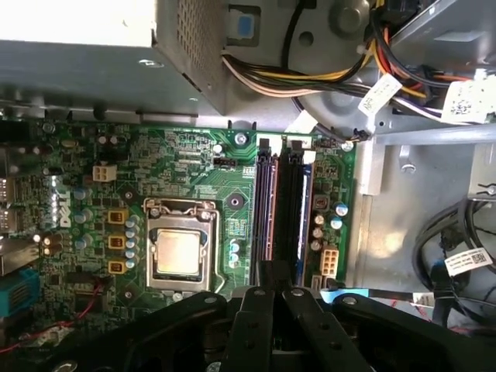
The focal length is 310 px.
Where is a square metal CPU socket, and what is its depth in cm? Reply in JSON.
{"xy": [181, 225], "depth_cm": 21.2}
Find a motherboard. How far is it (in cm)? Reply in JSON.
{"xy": [126, 220], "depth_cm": 21.2}
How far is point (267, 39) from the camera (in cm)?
20.8
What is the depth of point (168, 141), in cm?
21.0
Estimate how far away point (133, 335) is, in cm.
8.6
